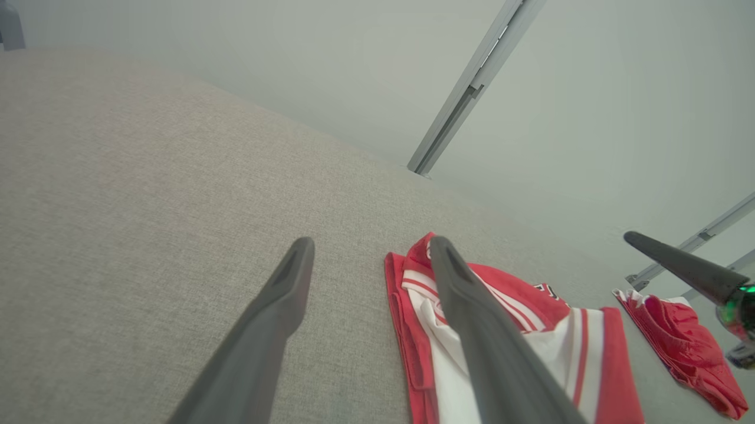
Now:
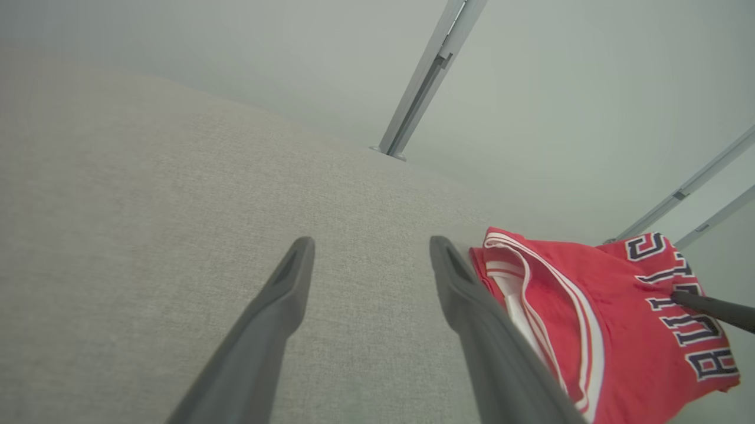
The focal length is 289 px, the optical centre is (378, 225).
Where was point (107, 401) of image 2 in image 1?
[200, 347]
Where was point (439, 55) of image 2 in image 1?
[471, 86]
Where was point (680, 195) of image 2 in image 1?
[706, 236]
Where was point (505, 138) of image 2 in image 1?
[530, 166]
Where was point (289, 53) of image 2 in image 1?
[334, 76]
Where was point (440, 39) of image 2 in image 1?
[474, 71]
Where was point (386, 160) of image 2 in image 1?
[418, 178]
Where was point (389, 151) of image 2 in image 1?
[417, 170]
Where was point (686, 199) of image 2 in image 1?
[711, 240]
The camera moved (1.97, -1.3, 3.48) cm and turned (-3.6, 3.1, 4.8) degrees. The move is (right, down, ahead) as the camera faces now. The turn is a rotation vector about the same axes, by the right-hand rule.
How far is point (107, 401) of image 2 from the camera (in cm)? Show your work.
Same point in image 1: (200, 347)
Lens distortion: too large to triangulate
Estimated depth ≈ 12.3 cm
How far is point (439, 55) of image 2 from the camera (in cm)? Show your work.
Same point in image 1: (471, 86)
Lens distortion: small
Corrected for the turn = (471, 86) rotated by (3.6, -3.1, -4.8) degrees = (444, 58)
Parallax in x = 444 - 439 = 5 px, too small to triangulate
Estimated depth ≈ 65.1 cm
